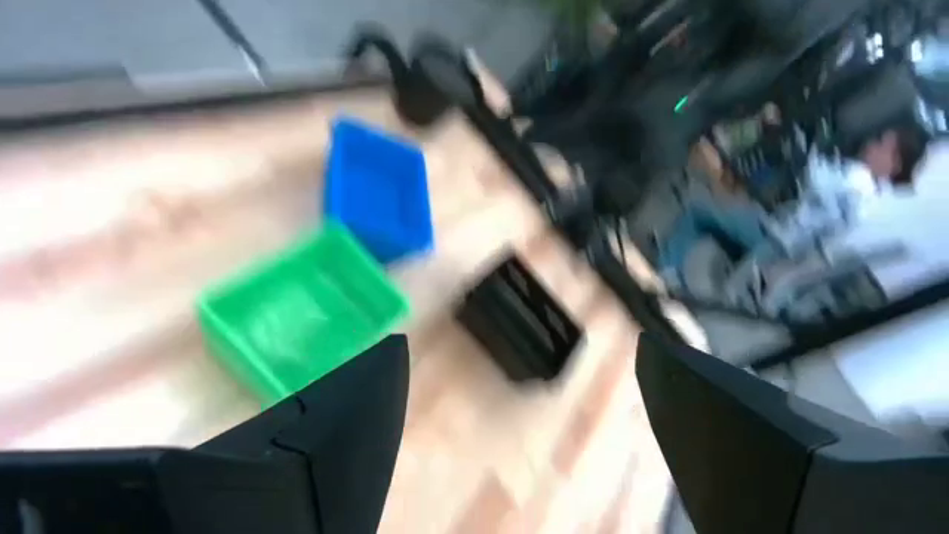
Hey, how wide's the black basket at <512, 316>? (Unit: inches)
approx. 5.6 in

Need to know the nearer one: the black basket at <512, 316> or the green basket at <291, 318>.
the green basket

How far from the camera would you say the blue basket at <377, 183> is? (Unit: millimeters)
approx. 610 mm

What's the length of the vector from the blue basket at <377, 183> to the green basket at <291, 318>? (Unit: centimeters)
approx. 22.4 cm

